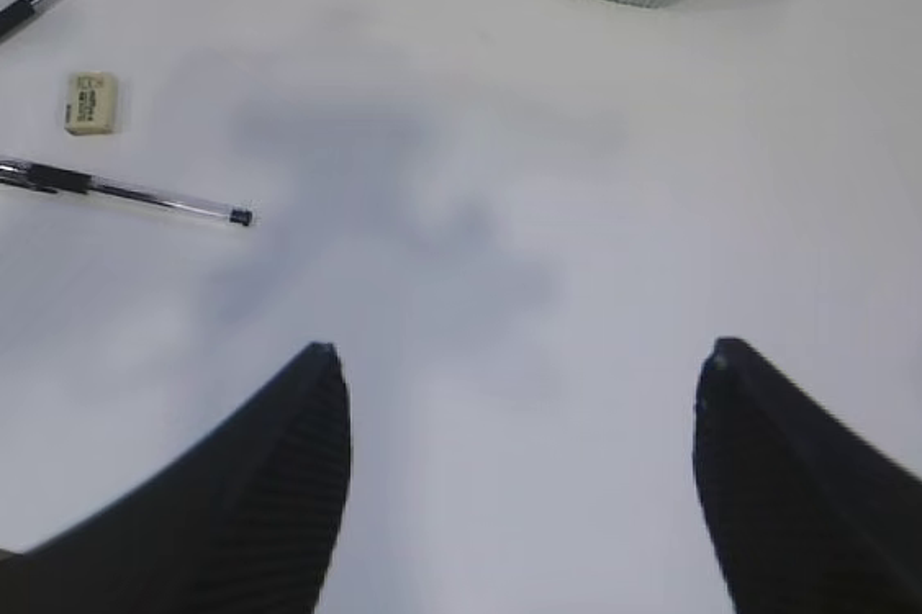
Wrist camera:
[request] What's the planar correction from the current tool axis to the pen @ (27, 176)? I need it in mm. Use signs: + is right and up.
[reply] -246, -89
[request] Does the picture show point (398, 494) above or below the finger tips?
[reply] below
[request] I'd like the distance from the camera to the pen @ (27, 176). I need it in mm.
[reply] 414
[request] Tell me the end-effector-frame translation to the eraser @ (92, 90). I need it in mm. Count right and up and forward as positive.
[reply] -220, -53, 320
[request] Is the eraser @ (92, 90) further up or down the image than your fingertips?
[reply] up
